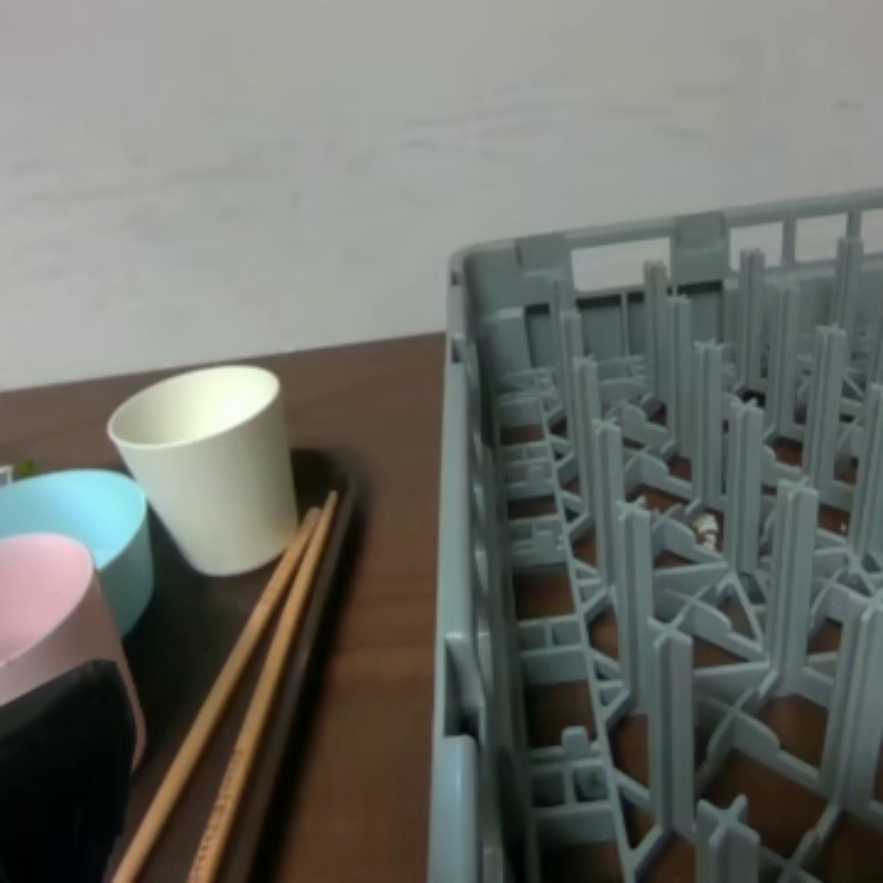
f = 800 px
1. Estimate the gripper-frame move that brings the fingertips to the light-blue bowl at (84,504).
8.2 in to the left, then 4.7 in down, then 10.4 in forward
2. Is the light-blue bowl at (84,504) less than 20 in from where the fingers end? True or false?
true
